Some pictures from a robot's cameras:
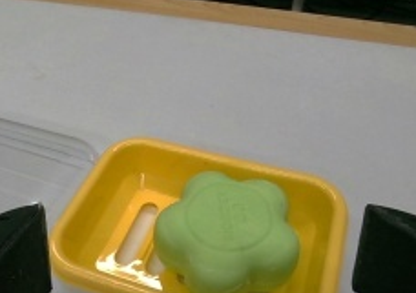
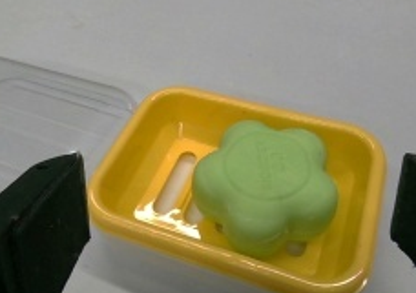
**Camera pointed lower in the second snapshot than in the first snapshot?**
yes

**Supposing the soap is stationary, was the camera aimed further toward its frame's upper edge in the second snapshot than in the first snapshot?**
no

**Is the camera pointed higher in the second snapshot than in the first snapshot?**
no

